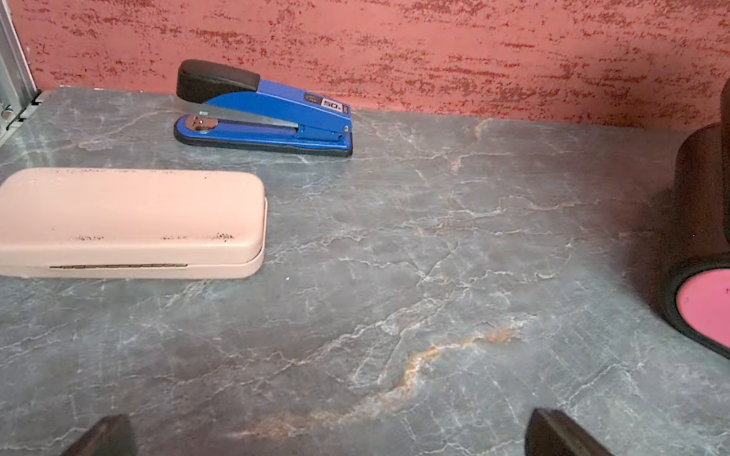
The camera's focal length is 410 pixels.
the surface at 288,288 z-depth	26.1 cm.
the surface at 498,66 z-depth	44.8 cm.
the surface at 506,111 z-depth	48.6 cm.
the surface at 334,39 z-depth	40.7 cm.
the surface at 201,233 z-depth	24.1 cm.
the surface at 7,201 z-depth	23.1 cm.
